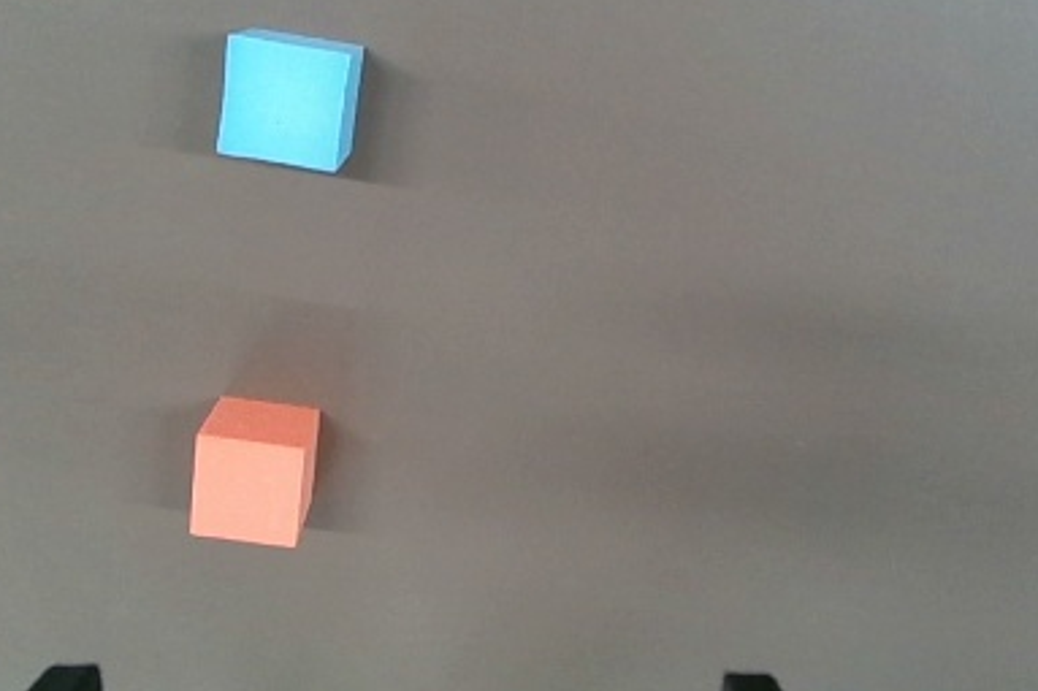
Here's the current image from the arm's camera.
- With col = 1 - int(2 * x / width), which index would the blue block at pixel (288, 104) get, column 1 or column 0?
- Column 1.
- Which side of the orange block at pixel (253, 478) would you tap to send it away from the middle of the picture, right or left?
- Right.
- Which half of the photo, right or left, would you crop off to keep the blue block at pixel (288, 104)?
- Right.
